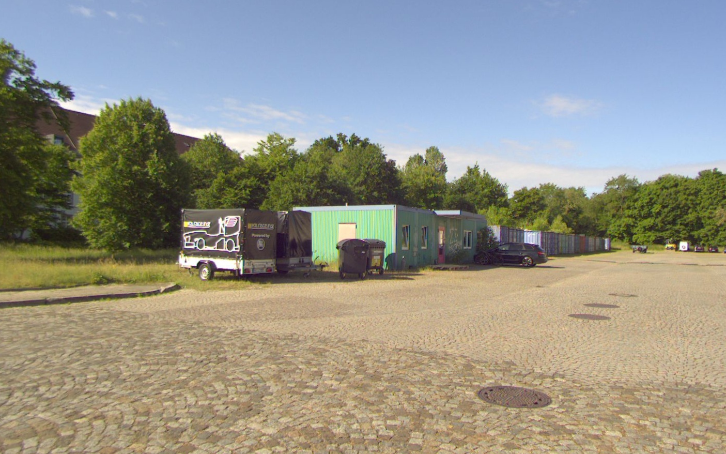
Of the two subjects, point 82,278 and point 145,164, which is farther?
point 145,164

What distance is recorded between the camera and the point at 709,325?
30.9 feet

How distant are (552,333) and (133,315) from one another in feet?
25.2

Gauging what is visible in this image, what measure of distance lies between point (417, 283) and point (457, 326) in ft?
25.7

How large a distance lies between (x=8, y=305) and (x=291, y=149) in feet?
231

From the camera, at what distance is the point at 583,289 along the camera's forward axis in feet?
50.6

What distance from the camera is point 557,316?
10145 millimetres

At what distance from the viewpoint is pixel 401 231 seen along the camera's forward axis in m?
25.7

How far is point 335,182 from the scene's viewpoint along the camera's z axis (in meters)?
52.2

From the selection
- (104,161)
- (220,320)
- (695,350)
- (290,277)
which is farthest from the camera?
(104,161)

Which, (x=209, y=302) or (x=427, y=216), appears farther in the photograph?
(x=427, y=216)

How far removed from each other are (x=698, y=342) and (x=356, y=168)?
5687 centimetres

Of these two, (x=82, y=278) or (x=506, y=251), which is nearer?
(x=82, y=278)

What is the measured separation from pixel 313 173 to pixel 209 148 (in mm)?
21662

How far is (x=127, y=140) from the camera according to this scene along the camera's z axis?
40565mm

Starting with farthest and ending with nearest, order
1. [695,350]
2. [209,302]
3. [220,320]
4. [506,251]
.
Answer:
[506,251]
[209,302]
[220,320]
[695,350]

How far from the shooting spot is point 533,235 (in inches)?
2068

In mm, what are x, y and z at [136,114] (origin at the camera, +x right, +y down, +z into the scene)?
(-18329, -8728, 41158)

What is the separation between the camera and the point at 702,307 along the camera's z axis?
11.9 meters

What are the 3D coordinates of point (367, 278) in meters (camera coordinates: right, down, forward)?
(0.14, 1.74, 17.90)

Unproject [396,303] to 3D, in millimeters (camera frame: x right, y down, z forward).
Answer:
(778, 1711, 11776)

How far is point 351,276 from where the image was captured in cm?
1848

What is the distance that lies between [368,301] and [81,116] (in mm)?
78437
